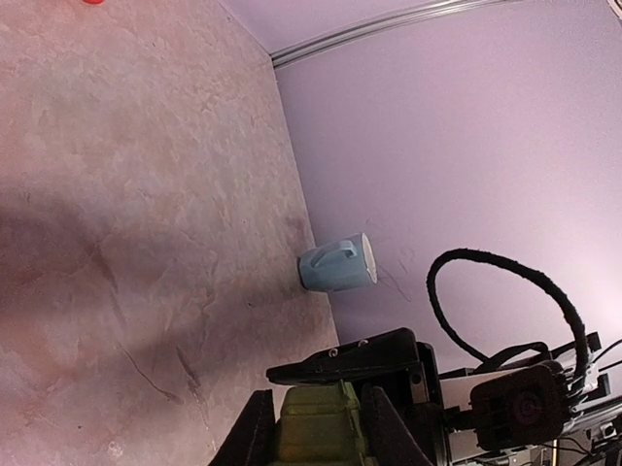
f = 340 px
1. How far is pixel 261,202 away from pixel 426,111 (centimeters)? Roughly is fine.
44 centimetres
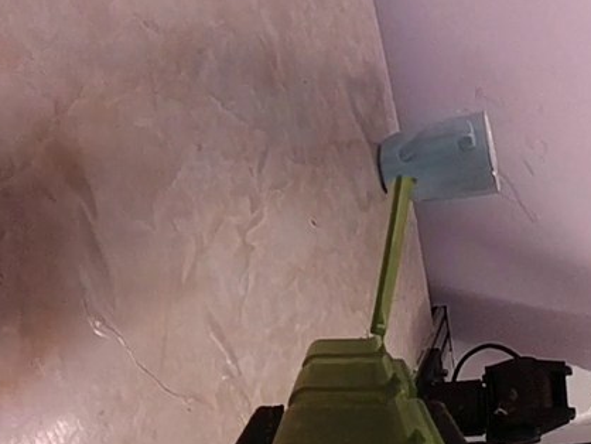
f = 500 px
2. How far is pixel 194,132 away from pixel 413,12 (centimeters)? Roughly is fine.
52 centimetres
